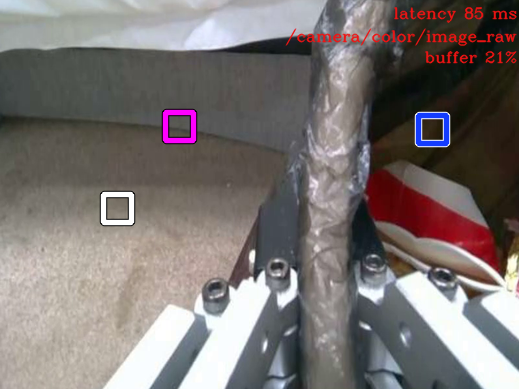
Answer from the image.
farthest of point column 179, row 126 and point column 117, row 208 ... point column 179, row 126
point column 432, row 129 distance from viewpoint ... 8.9 inches
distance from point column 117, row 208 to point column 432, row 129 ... 19.6 inches
